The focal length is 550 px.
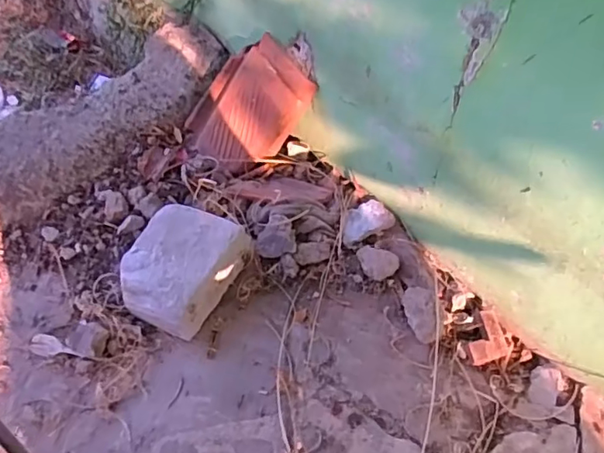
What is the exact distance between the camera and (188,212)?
111.1 cm

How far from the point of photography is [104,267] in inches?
45.72

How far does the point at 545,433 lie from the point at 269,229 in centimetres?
64.4

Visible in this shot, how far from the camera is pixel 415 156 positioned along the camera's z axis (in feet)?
3.369

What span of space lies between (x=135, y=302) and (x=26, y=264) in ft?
1.016

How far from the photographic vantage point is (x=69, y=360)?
103.2cm

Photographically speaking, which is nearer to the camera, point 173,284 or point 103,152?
point 173,284

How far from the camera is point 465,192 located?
951 millimetres

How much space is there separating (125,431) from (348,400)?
0.385 m

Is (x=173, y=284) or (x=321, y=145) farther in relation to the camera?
(x=321, y=145)

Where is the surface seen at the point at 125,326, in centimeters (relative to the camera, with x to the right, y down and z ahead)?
(-33.5, 19.1, 105.8)

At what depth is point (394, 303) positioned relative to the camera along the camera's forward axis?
1092mm

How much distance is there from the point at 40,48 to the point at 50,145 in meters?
1.166

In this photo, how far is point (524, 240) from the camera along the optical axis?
88.9cm

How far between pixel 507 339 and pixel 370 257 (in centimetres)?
31.1

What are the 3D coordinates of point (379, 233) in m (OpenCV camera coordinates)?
(0.166, 0.016, 1.157)

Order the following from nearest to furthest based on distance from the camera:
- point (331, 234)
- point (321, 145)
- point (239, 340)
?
point (239, 340), point (331, 234), point (321, 145)

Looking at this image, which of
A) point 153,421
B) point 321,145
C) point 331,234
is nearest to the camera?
point 153,421

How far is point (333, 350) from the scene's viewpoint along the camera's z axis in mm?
1027

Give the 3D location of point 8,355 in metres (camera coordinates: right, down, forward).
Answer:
(-0.541, 0.239, 1.043)

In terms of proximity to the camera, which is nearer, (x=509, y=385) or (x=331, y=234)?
(x=509, y=385)

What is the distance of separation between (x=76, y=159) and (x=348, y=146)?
64.0cm

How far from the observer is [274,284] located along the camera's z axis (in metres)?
1.130
